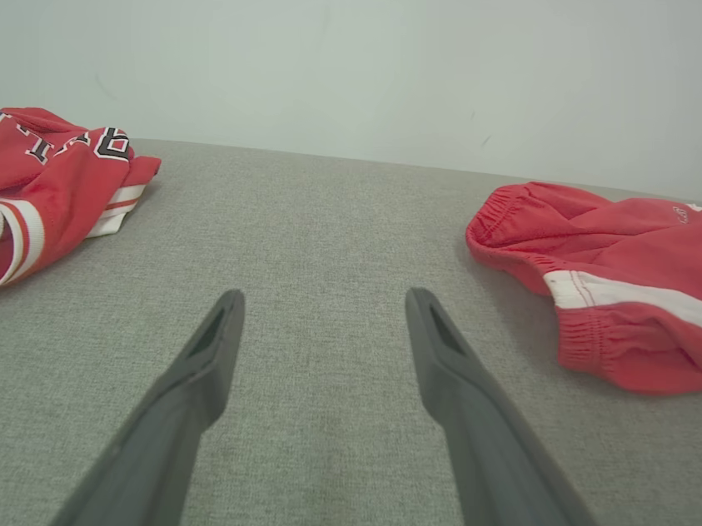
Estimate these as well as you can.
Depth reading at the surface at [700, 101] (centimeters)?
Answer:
Somewhere near 64.7 cm.
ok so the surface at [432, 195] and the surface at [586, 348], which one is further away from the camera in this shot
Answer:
The surface at [432, 195] is the farther one.
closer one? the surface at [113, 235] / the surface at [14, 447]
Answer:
It's the surface at [14, 447].
